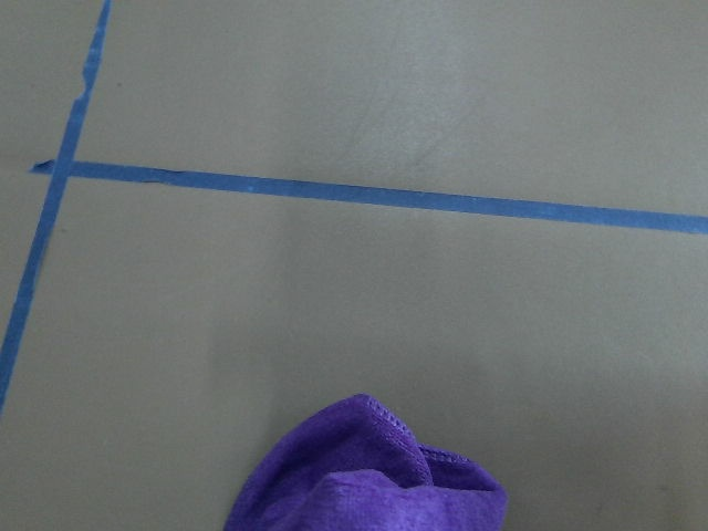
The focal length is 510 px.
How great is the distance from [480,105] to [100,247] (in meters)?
0.233

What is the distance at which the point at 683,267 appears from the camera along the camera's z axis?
275 millimetres

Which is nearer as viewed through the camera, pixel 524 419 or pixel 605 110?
pixel 524 419

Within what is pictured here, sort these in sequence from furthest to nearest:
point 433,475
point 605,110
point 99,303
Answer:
point 605,110, point 99,303, point 433,475

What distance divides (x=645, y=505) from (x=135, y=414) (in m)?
0.257

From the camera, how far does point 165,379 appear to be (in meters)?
0.267

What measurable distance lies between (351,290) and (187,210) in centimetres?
10.4

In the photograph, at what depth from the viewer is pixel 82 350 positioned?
0.272 meters

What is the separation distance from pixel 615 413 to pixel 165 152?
28.4 centimetres

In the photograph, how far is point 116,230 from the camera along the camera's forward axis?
0.289 m

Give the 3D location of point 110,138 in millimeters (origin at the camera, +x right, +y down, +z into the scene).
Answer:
(-146, -74, 304)

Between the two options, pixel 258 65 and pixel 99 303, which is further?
pixel 258 65

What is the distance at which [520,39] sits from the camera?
1.027 ft

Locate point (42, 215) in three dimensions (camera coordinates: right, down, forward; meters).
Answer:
(-0.179, -0.028, 0.293)

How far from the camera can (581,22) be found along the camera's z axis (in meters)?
0.315

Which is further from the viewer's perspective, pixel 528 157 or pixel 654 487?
pixel 528 157

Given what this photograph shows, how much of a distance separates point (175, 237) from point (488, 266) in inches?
6.85

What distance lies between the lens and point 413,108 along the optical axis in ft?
0.994

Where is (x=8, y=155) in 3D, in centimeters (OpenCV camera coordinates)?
(-20.6, -6.5, 30.3)

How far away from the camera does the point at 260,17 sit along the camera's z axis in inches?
12.71

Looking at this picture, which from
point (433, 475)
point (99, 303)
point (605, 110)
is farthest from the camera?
point (605, 110)

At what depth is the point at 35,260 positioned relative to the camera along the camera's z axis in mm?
286

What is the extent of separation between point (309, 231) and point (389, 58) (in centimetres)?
12.1
